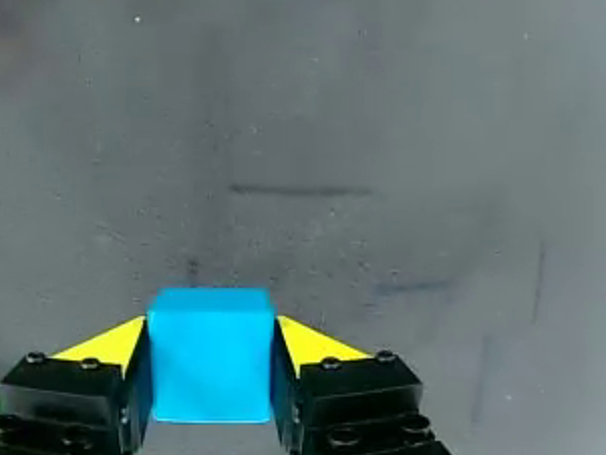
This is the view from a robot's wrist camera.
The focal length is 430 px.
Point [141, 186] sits 5.3in from the camera.
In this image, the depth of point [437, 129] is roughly 6.5in.
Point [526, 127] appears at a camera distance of 7.1in.
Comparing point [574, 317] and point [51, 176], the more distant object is point [574, 317].
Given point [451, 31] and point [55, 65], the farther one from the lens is point [451, 31].
